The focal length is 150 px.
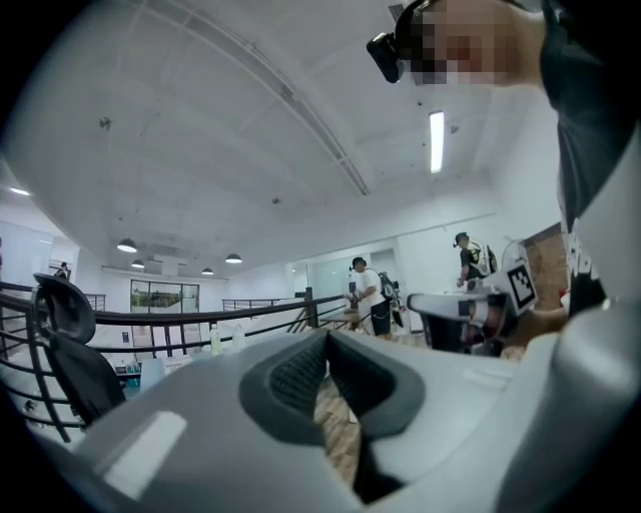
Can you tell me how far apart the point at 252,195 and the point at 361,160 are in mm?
2783

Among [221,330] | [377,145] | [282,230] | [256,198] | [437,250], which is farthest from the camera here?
[221,330]

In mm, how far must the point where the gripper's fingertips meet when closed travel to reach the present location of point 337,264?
5724

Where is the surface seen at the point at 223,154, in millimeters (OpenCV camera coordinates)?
(-1925, -1927, 2244)

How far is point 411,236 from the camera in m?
3.184

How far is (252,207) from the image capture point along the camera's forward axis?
4104 mm

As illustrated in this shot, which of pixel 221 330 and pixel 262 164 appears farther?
pixel 221 330

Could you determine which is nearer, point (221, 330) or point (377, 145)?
point (377, 145)

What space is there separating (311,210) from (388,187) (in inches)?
90.21

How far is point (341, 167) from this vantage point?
2.828m

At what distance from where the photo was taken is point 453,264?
8.843ft

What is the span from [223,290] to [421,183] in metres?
9.057

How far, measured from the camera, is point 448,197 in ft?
9.123

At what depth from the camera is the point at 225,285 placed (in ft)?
22.491

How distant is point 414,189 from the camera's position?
10.484ft

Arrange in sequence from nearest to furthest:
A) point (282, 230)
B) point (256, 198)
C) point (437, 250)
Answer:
point (437, 250)
point (256, 198)
point (282, 230)

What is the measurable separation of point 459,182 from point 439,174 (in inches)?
20.39

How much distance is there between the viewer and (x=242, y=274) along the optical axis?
20.791 ft

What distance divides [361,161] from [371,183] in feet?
2.832

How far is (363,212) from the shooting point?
3.796 metres

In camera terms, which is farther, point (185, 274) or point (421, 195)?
point (185, 274)

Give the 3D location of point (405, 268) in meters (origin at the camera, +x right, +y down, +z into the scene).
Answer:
(1.820, 0.275, 3.215)

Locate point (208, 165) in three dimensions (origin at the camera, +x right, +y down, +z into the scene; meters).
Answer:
(-2.376, -1.846, 2.372)

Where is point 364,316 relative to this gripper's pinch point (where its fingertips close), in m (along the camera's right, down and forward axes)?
(0.575, 0.851, 2.040)

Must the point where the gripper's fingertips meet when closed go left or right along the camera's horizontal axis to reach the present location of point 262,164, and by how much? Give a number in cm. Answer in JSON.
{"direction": "left", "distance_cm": 128.1}

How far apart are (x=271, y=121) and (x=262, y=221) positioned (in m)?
3.533

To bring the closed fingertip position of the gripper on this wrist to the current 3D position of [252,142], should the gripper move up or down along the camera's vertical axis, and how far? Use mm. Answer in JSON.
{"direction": "up", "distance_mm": 2068}
